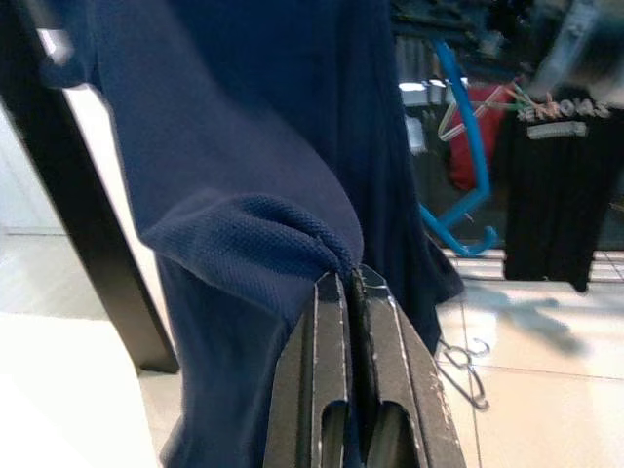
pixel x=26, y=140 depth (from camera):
859 mm
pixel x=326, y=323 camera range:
75 mm
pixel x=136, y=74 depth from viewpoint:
141 mm
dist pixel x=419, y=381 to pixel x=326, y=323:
20 mm
